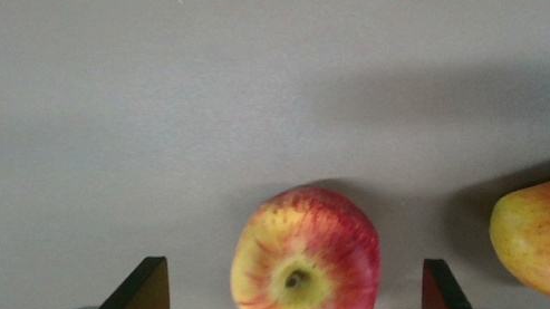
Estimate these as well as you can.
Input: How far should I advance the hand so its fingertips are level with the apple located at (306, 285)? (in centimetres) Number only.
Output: 2.3
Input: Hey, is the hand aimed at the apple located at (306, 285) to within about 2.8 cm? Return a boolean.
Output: True
